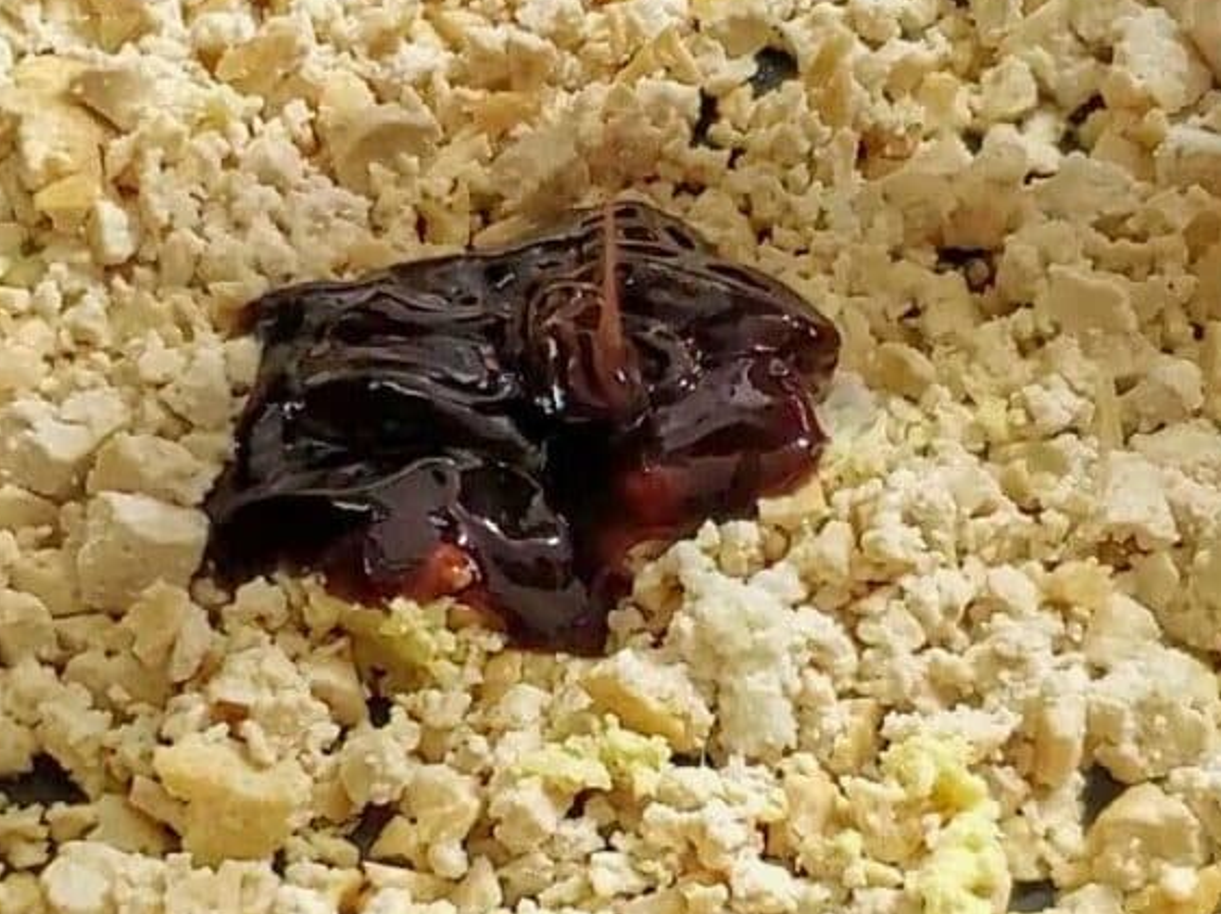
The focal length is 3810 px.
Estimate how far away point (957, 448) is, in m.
0.478
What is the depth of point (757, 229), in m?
0.506
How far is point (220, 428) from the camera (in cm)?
48.5
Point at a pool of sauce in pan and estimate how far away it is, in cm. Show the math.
Pixel: (520, 422)
Edge pixels: (211, 493), (839, 346)
Size in the image = √((839 - 211)² + (493 - 346)²) = 645 px
True size ≈ 8.1 cm
Depth = focal length × true size / size in the image = 3810 × 8.1 / 645 = 47.8 cm
